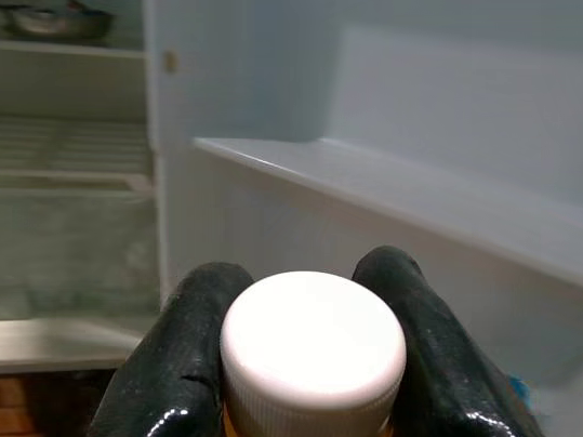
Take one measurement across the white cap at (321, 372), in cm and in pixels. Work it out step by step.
Real span ≈ 2.6 cm
Edges: (224, 372), (402, 372)
Span in pixels = 402 - 224 = 178 px
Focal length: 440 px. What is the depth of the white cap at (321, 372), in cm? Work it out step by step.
Distance from the camera = focal length × real span / span in pixels = 440 × 2.6 / 178 = 6.4 cm
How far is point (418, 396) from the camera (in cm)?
6.2
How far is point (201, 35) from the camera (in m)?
0.314
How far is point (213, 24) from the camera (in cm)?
31.6
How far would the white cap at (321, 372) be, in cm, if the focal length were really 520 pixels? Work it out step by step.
Distance from the camera = focal length × real span / span in pixels = 520 × 2.6 / 178 = 7.6 cm
